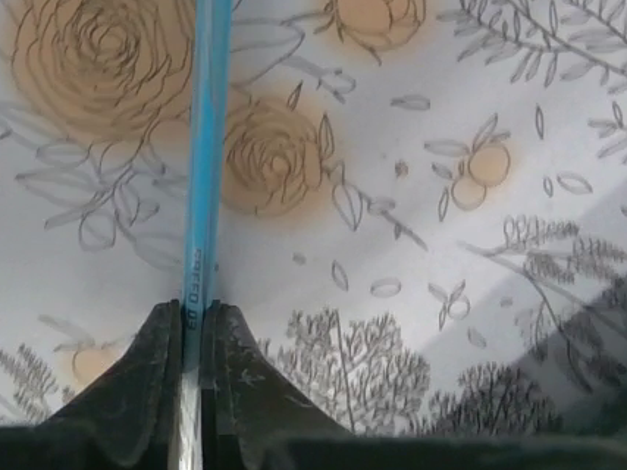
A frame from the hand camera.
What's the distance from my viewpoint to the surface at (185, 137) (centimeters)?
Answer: Its depth is about 13.7 cm.
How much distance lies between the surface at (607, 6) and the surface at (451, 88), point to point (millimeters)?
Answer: I get 36 mm.
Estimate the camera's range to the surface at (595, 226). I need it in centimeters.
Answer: Close to 16.5 cm.
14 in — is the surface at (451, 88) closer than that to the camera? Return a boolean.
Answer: True
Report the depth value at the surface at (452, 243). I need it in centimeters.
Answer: It's roughly 15.9 cm from the lens.
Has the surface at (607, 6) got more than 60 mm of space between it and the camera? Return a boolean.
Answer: True
